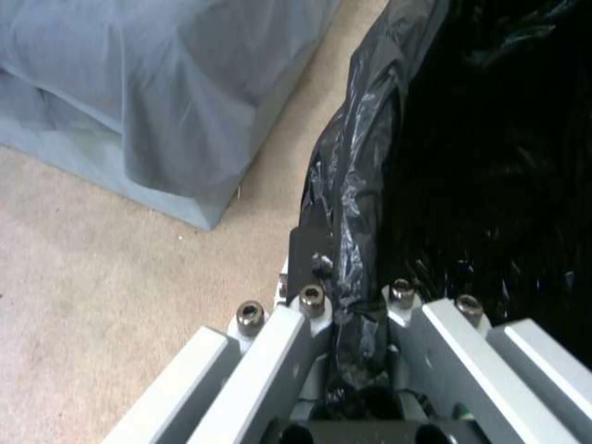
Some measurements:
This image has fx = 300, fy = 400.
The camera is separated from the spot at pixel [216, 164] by 42.1 centimeters.
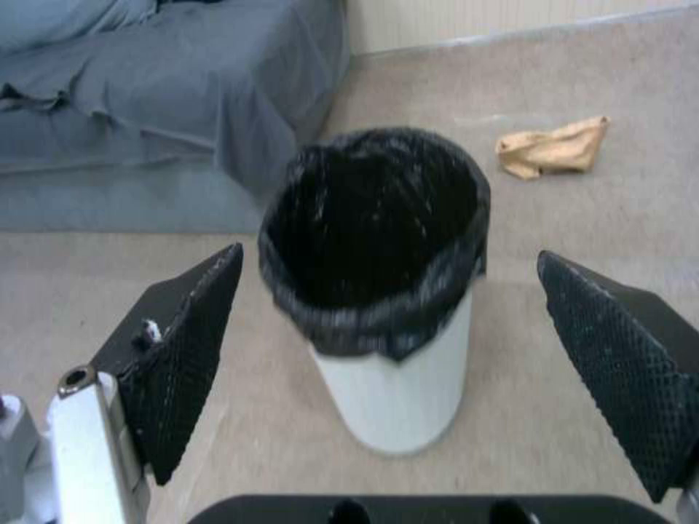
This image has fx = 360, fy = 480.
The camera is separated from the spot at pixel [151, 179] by 84.2 centimeters.
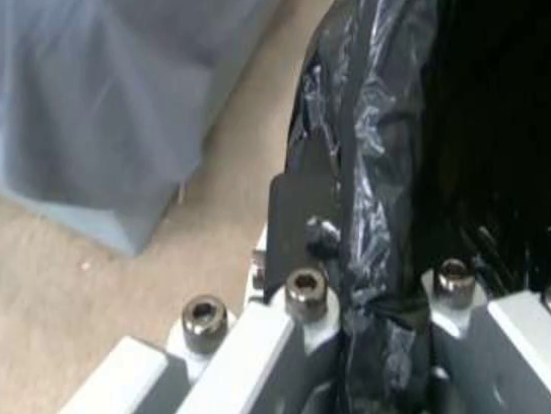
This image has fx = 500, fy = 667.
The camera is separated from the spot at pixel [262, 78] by 69.0 centimeters.
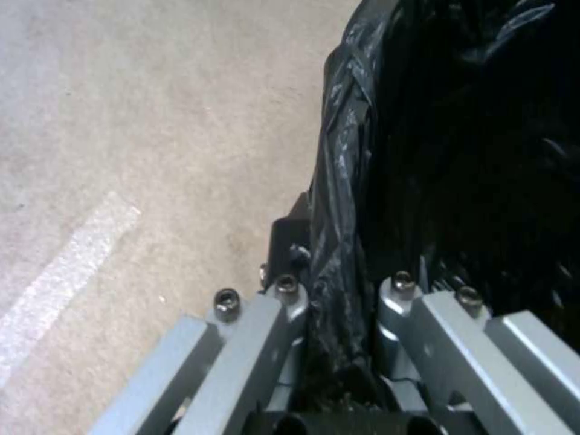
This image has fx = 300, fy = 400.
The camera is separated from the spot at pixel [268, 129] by 37.1 centimeters.
